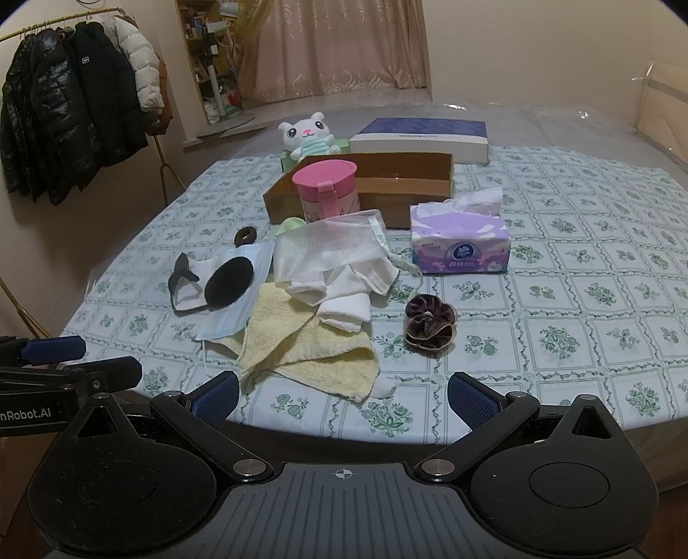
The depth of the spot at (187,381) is 14 in.
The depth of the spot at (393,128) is 32 in.
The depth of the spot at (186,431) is 3 in.
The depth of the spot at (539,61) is 40 in.
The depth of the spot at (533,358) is 12 in.
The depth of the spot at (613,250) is 16 in.
